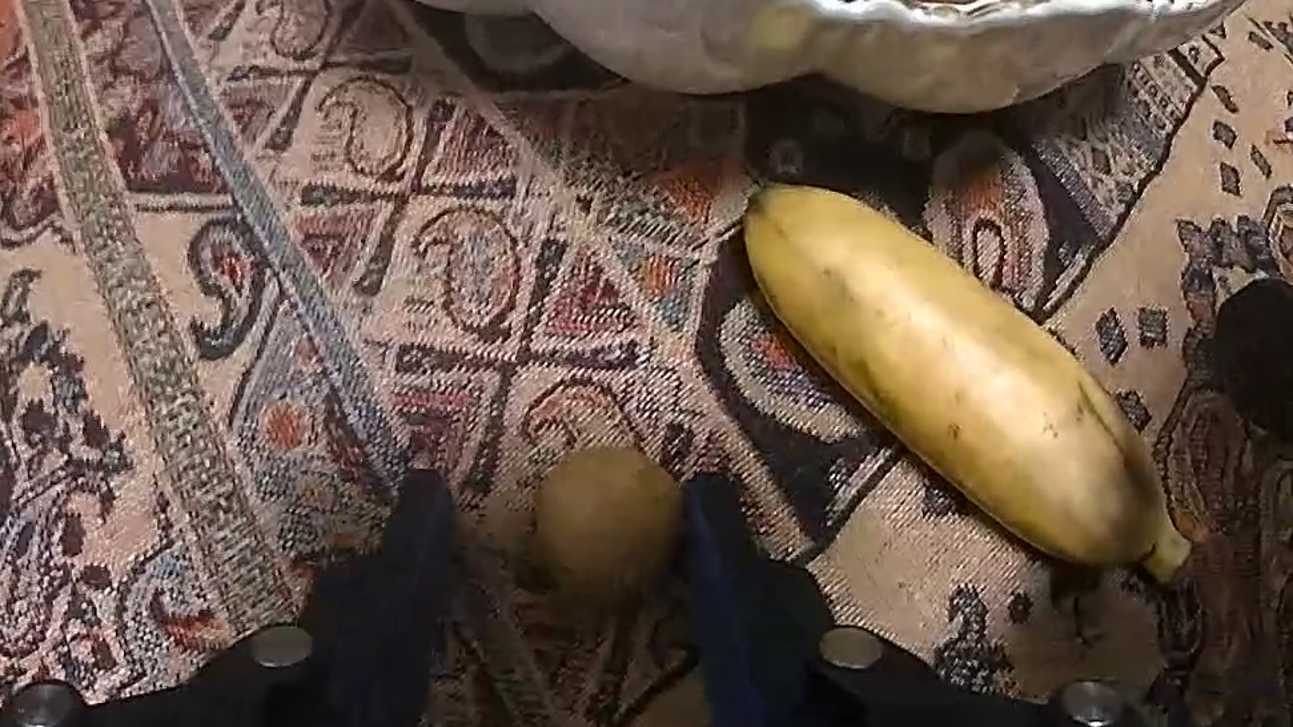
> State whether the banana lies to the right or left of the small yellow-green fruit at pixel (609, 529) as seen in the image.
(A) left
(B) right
B
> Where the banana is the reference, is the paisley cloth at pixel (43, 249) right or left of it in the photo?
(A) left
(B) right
A
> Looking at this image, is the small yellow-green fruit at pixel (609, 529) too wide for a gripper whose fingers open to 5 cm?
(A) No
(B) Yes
A
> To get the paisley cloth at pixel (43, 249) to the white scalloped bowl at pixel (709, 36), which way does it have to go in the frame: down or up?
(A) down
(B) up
B
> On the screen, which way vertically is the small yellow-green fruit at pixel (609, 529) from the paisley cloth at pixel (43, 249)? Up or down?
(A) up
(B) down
B
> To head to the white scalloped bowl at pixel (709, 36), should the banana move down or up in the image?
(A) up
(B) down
A
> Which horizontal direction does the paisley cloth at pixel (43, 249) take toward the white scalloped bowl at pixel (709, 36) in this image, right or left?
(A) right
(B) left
A
